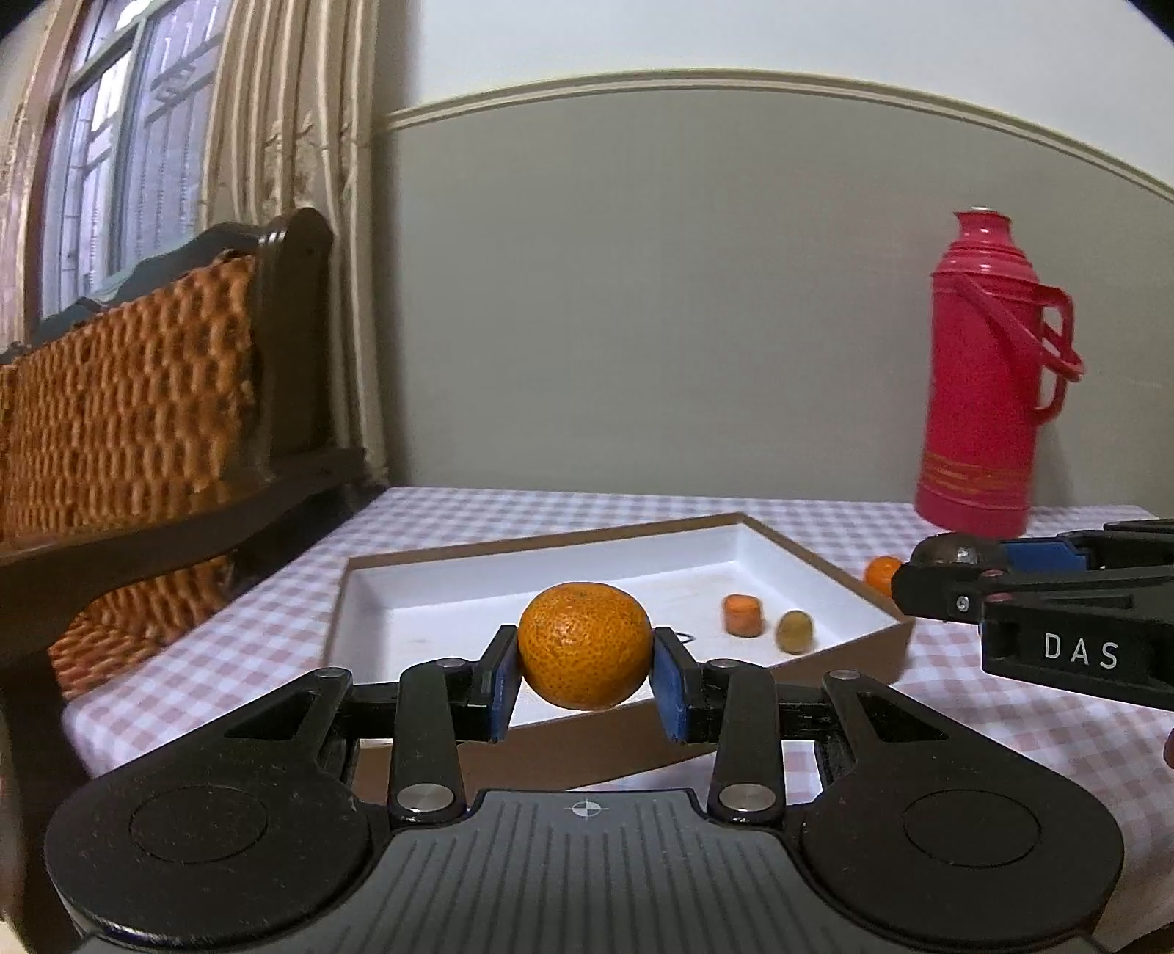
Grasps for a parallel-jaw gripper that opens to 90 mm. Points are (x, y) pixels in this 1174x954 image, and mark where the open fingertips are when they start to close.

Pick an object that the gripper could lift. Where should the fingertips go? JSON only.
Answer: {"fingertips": [[713, 612], [743, 644]]}

